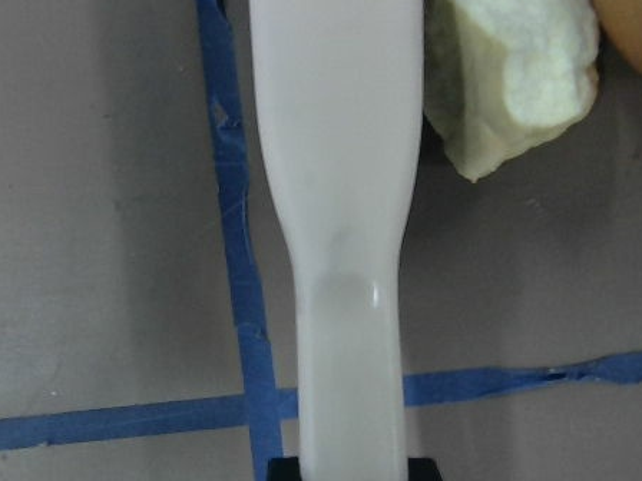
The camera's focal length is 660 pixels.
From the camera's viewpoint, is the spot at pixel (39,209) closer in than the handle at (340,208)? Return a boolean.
False
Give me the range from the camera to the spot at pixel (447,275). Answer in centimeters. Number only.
20.8
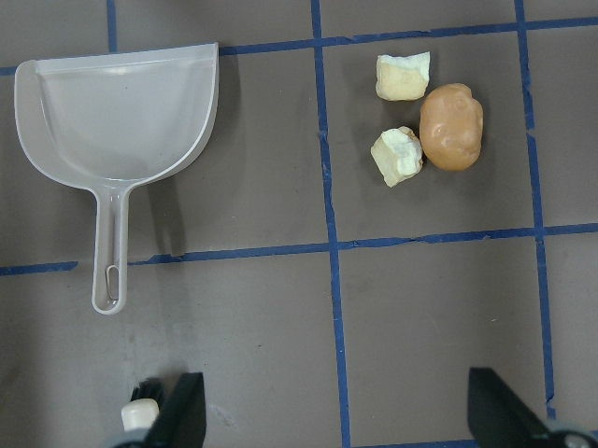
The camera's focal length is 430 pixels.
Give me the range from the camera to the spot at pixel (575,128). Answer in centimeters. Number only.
49.8
